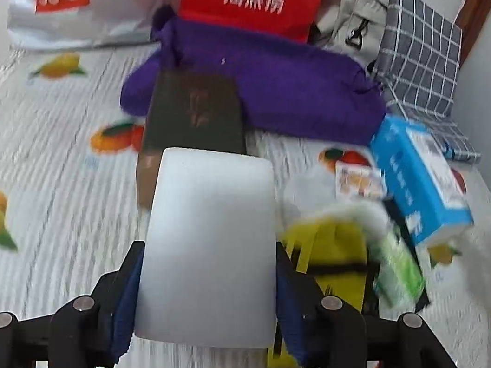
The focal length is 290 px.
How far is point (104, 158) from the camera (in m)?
0.258
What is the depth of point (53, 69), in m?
0.332
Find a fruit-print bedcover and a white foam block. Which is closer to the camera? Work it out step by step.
Fruit-print bedcover: pixel (26, 208), depth ≈ 21.0 cm
White foam block: pixel (207, 286), depth ≈ 10.2 cm
Compare the depths: 10.2 < 21.0
Closer to the camera: white foam block
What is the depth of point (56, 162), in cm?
24.5
